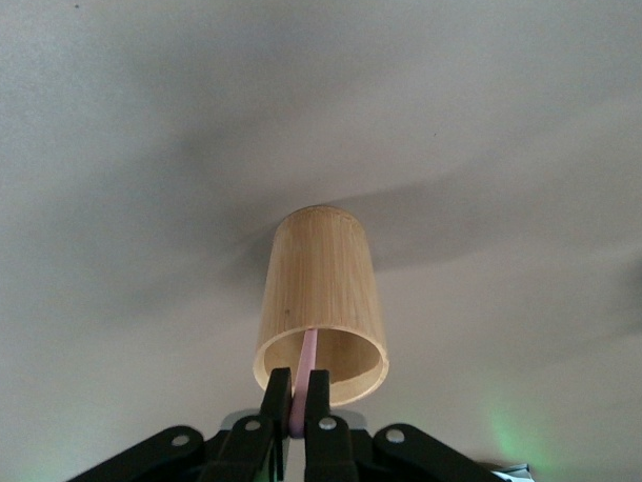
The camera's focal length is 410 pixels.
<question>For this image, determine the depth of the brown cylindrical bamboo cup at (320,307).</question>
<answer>245 millimetres</answer>
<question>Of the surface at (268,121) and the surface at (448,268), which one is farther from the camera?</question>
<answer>the surface at (448,268)</answer>
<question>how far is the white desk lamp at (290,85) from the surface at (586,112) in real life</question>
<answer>not in frame</answer>
